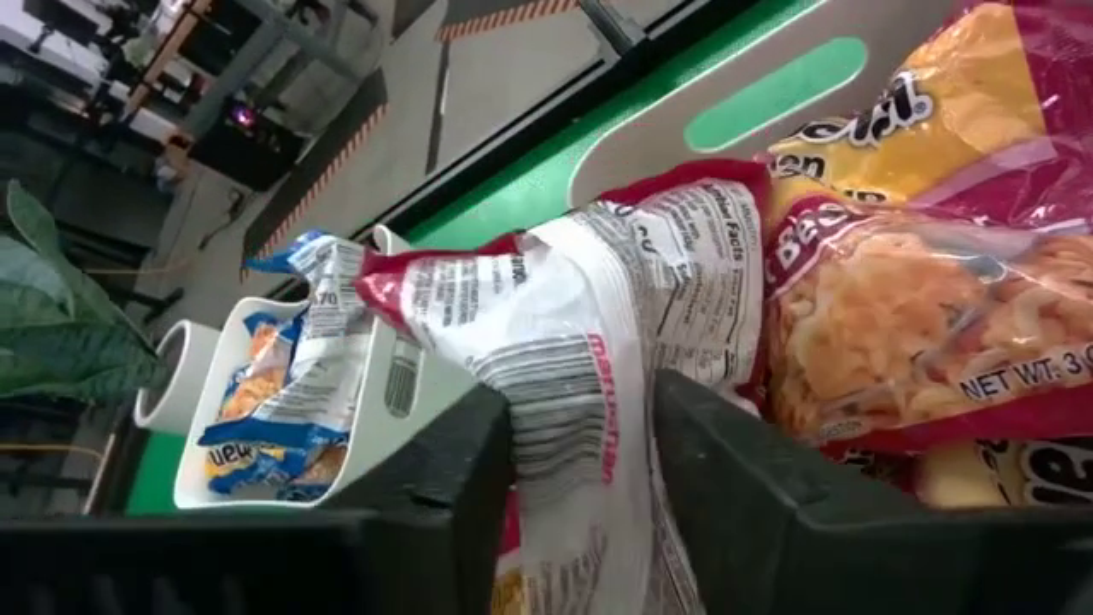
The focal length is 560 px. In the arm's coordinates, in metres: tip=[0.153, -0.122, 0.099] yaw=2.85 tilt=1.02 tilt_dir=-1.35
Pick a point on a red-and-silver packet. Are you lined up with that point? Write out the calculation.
Red-and-silver packet: pixel (572, 342)
Spot straight below the gripper: (595, 397)
Offset right in the image ≈ 0.006 m, after correcting for the viewing angle (in raw pixels, the point is left of the landing spot)
Offset up in the image ≈ 0.005 m
Image right, in the arm's axes = (cos(yaw), sin(yaw)) = (cos(2.85), sin(2.85)) = (-0.958, 0.287)
Image up, in the arm's axes = (-sin(yaw), cos(yaw)) = (-0.287, -0.958)
Move = offset right · image right + offset up · image up = 0.006 · (-0.958, 0.287) + 0.005 · (-0.287, -0.958) = (-0.007, -0.003) m
Goal = tip + move = (0.153, -0.122) + (-0.007, -0.003) = (0.146, -0.125) m
Length of the move = √((-0.007)² + (-0.003)²) = 0.008 m
Lined up (within 0.02 m)? 0.008 < 0.02, so yes
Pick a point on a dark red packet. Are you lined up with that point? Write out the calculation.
Dark red packet: pixel (957, 325)
Spot straight below the gripper: (595, 397)
Offset right in the image ≈ 0.060 m
Offset up in the image ≈ 0.008 m
Image right, in the arm's axes = (cos(yaw), sin(yaw)) = (cos(2.85), sin(2.85)) = (-0.958, 0.287)
Image up, in the arm's axes = (-sin(yaw), cos(yaw)) = (-0.287, -0.958)
Move = offset right · image right + offset up · image up = 0.060 · (-0.958, 0.287) + 0.008 · (-0.287, -0.958) = (-0.060, 0.010) m
Goal = tip + move = (0.153, -0.122) + (-0.060, 0.010) = (0.093, -0.112) m
Length of the move = √((-0.060)² + 0.010²) = 0.061 m
Lined up (within 0.02 m)? 0.061 ≥ 0.02, so no
